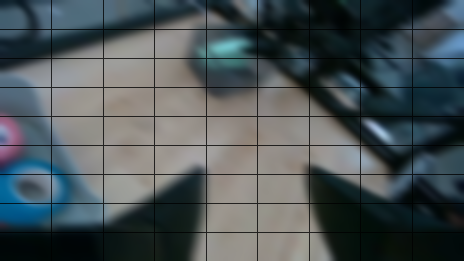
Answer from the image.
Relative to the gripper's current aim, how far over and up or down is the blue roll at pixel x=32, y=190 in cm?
left 23.6 / down 9.4
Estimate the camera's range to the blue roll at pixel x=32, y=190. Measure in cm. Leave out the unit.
26.1
